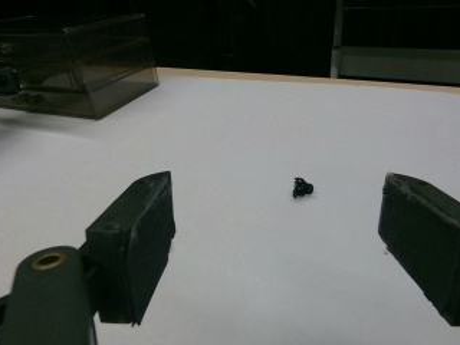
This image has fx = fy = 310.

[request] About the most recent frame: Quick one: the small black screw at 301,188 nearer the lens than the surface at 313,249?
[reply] no
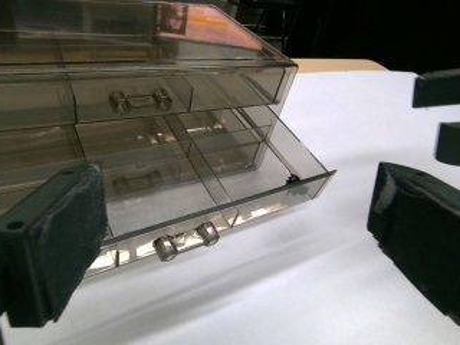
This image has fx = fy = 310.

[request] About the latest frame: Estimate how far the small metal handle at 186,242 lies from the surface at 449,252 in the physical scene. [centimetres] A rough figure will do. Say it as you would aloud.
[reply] twelve centimetres
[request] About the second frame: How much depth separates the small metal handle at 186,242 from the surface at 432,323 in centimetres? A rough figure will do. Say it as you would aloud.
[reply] five centimetres
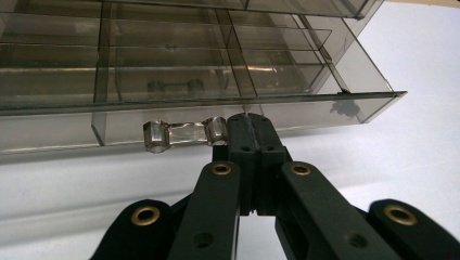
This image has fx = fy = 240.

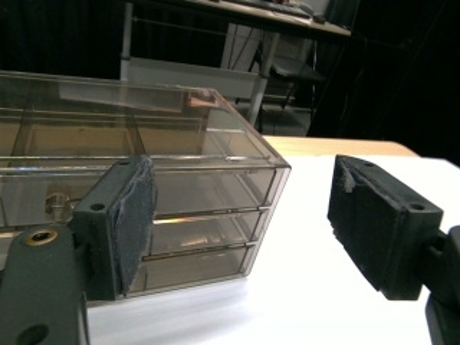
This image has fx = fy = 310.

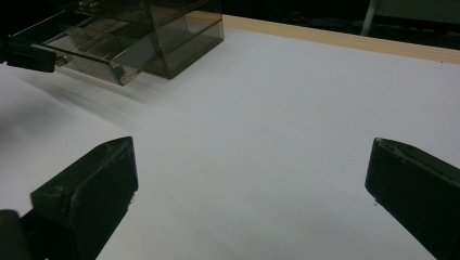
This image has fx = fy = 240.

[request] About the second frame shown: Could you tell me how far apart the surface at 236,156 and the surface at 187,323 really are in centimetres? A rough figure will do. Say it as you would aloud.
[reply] fourteen centimetres
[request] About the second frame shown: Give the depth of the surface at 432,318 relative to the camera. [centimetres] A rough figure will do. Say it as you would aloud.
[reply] twenty-two centimetres
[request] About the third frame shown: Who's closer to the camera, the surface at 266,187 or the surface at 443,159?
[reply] the surface at 266,187
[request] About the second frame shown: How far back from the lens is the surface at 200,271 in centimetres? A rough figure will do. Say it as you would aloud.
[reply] twenty centimetres
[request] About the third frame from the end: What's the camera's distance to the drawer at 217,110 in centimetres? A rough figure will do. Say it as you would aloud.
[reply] nine centimetres
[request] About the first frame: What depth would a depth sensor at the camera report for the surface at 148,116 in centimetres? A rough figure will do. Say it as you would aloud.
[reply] thirty-nine centimetres
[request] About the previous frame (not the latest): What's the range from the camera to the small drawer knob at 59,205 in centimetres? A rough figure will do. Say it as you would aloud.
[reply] fourteen centimetres
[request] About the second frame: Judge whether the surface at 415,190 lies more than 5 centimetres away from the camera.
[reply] yes
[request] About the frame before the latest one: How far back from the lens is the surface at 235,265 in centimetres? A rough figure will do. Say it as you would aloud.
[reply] twenty-three centimetres
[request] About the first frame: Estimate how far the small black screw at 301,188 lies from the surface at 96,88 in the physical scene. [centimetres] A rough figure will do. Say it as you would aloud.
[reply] twenty-nine centimetres
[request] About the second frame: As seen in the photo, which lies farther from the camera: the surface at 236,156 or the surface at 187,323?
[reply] the surface at 236,156
